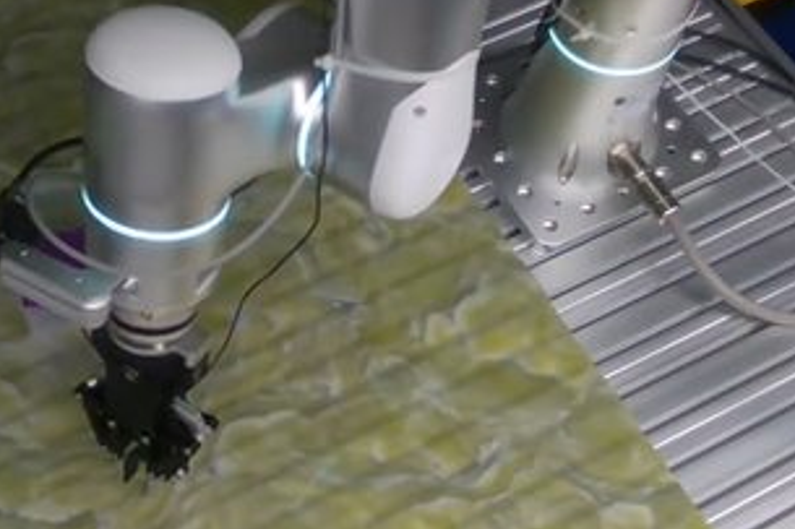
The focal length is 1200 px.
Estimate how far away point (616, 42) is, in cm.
104.7
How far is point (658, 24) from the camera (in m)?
1.028
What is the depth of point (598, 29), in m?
1.043
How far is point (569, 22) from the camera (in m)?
1.062
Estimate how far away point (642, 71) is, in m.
1.080
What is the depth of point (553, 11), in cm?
108.4
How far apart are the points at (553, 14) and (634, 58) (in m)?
0.084
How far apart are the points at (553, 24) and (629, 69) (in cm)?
7.9
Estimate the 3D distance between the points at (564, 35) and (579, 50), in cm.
2.0
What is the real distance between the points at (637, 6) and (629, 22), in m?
0.019
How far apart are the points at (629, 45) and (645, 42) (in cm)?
1.3
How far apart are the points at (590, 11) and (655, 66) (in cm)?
9.3
